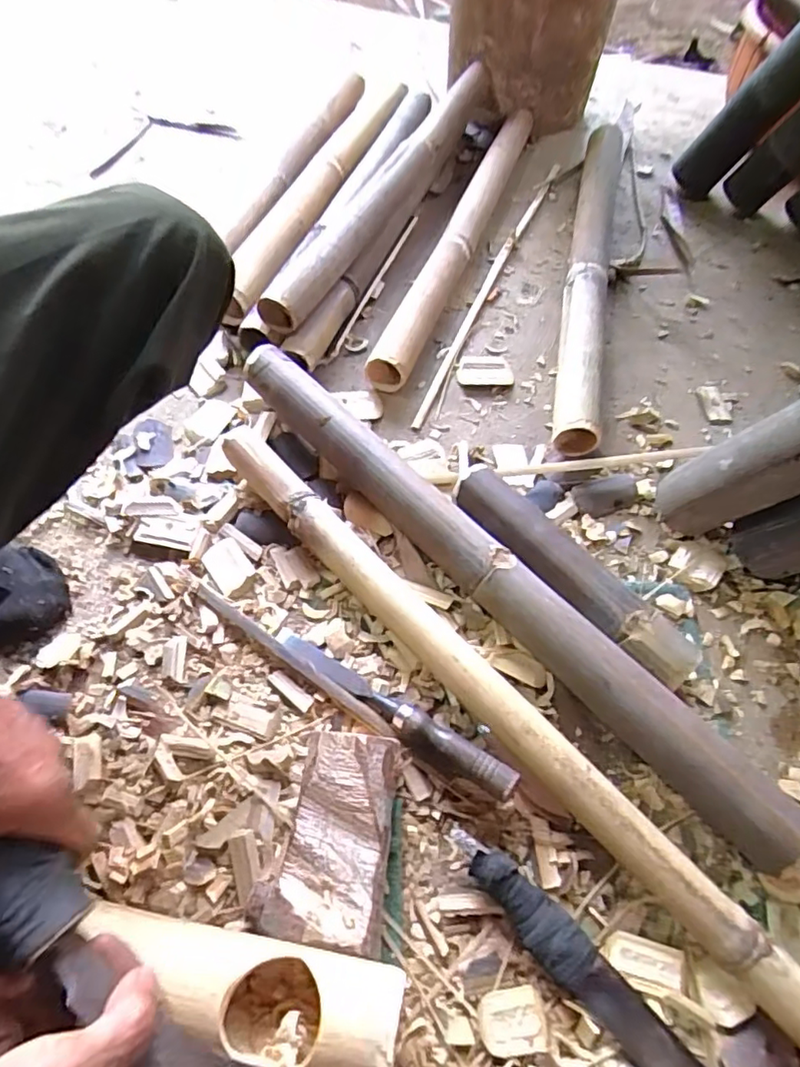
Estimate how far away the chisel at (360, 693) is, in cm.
50.2
